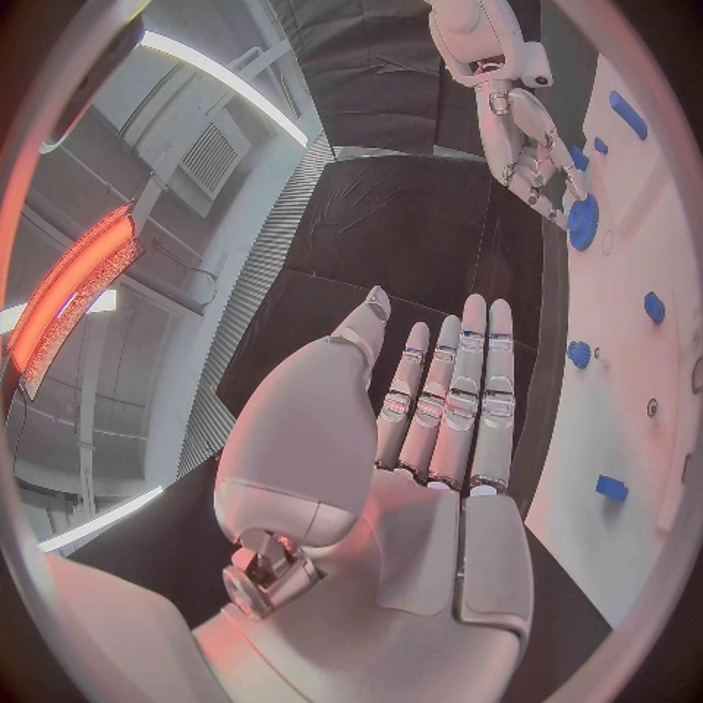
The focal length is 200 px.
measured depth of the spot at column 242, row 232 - 149.9 cm
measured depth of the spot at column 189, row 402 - 130.2 cm
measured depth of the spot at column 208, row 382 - 125.8 cm
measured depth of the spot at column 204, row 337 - 138.6 cm
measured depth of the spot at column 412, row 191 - 89.0 cm
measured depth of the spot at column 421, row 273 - 78.4 cm
